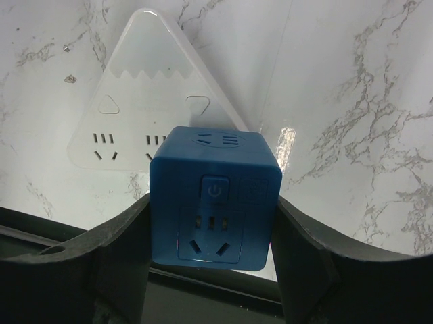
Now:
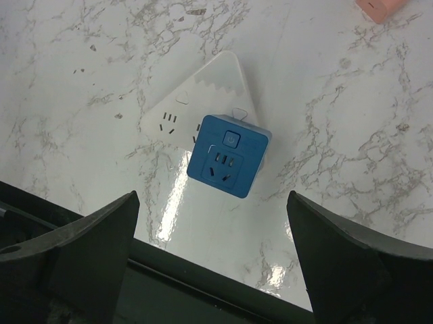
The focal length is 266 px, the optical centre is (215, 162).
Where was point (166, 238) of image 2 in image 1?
hidden
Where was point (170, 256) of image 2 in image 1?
hidden
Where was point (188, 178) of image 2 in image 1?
hidden
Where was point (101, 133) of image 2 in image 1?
[51, 108]
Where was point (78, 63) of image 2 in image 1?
out of view
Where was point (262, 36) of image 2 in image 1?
out of view
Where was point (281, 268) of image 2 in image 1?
hidden
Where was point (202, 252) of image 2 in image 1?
hidden
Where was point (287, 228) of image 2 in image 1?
[327, 214]
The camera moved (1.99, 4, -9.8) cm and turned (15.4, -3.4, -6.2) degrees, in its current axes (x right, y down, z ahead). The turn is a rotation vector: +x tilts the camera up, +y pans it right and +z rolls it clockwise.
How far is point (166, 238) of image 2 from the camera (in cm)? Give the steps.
Same point in image 1: hidden, so can't triangulate
Estimated depth ≈ 32.4 cm
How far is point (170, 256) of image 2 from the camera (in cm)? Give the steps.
Same point in image 1: hidden, so can't triangulate
Estimated depth ≈ 32.5 cm
